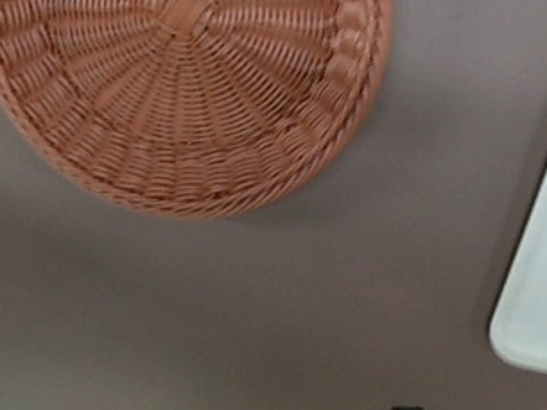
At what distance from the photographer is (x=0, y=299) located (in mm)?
637

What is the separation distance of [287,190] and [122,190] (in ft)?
0.416

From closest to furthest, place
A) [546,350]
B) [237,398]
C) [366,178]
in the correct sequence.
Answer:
[366,178] < [546,350] < [237,398]

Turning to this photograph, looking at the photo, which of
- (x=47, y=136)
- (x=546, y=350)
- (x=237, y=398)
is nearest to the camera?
(x=47, y=136)

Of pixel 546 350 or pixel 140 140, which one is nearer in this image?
pixel 140 140

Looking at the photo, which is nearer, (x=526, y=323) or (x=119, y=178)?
(x=119, y=178)

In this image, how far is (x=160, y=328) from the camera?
24.76 inches

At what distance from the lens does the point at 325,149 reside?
1.608 ft

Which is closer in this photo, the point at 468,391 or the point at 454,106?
the point at 454,106

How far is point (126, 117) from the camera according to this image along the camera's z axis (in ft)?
1.782

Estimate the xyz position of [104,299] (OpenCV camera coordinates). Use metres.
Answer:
(-0.153, 0.086, 0.624)

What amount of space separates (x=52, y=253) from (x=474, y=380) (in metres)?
0.386

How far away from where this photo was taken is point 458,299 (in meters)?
0.585

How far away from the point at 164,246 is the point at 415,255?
0.691 ft

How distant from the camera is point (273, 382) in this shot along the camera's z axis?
63.6 centimetres

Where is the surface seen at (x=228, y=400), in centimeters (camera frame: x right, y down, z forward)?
(-4.3, 18.2, 65.0)

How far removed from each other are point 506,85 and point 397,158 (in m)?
0.096

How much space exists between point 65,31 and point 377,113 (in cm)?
24.7

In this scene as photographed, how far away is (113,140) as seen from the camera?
54.3 centimetres

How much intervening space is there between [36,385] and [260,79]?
38.1 centimetres

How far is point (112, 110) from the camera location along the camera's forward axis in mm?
542

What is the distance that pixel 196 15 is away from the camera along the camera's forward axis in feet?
1.653

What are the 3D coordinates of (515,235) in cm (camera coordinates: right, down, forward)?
(19.1, 2.4, 55.9)
